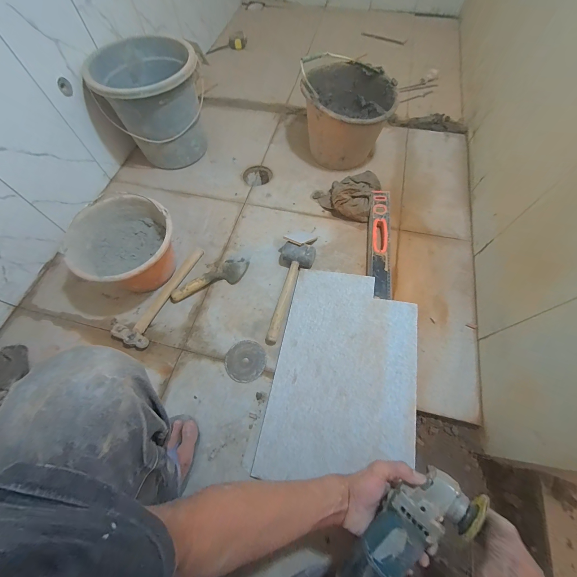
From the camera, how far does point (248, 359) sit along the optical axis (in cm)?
65.7

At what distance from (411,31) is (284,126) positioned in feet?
3.725

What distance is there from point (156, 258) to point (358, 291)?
0.501 metres

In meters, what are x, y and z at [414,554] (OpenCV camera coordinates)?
(0.161, 0.342, 0.343)

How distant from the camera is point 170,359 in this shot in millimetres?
665

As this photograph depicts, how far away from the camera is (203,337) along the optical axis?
0.690 meters

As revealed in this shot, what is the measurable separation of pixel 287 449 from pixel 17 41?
1114 mm

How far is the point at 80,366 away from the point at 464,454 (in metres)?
0.734

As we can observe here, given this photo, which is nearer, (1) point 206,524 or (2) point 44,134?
(1) point 206,524

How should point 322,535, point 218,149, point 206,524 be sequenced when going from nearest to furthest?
point 206,524 < point 322,535 < point 218,149

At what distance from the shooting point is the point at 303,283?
734mm

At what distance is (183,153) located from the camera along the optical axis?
3.065 ft

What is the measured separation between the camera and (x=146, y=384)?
0.293m

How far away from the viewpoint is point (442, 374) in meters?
0.629

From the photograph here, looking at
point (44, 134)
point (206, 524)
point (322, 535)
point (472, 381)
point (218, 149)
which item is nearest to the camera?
point (206, 524)

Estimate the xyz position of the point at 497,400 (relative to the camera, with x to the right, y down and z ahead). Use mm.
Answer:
(435, 232, 555)

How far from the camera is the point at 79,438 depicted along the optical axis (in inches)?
8.72

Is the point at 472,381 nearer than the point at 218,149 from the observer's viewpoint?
Yes

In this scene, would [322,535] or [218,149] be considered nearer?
[322,535]

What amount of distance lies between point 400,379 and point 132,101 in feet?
3.315

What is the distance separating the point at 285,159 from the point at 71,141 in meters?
0.672

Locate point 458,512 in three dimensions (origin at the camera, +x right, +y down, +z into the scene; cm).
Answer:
(21.5, 28.3, 33.8)

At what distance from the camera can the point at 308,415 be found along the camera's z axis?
1.898ft
